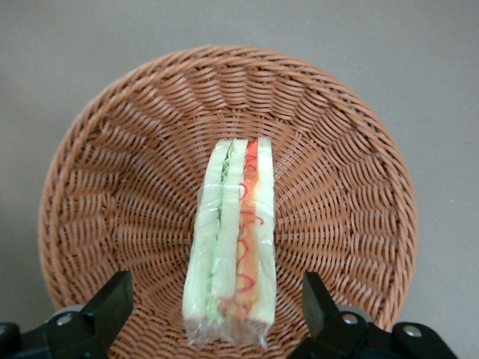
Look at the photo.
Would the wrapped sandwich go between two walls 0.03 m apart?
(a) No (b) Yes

a

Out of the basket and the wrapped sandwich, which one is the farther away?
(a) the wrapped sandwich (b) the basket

b

